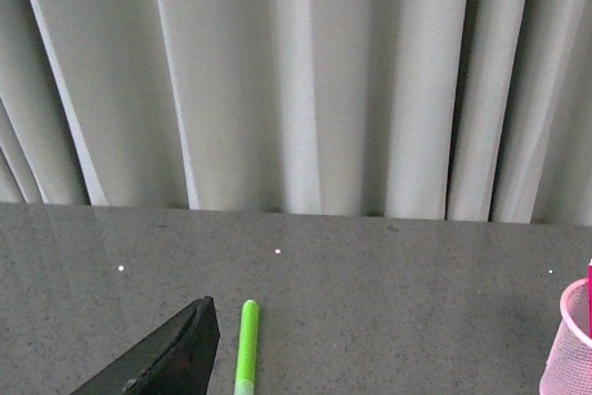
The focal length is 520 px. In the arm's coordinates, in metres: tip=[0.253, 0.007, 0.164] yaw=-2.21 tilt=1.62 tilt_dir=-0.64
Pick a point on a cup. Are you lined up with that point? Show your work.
Cup: pixel (591, 385)
Where the gripper would land, going straight down: below the image
Error right in the image ≈ 0.156 m
Error up in the image ≈ 0.192 m
Image right, in the arm's axes = (cos(yaw), sin(yaw)) = (cos(-2.21), sin(-2.21)) = (-0.597, -0.803)
Image up, in the arm's axes = (-sin(yaw), cos(yaw)) = (0.803, -0.597)
Move = error right × image right + error up × image up = 0.156 × (-0.597, -0.803) + 0.192 × (0.803, -0.597) = (0.061, -0.240) m
Goal = tip + move = (0.253, 0.007) + (0.061, -0.240) = (0.314, -0.233) m
Distance to move = √(0.061² + (-0.240)²) = 0.248 m
Lined up (within 0.02 m)? 0.248 ≥ 0.02, so no
